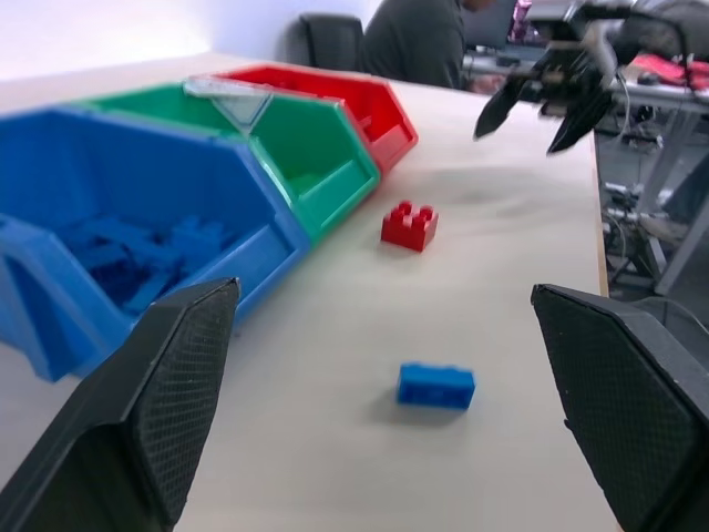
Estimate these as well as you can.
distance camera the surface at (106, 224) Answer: 10.5 inches
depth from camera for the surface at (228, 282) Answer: 3.8 inches
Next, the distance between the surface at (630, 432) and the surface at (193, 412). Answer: 2.7 inches
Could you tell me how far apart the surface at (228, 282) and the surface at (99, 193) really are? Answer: 9.2 inches
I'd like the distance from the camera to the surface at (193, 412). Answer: 2.9 inches
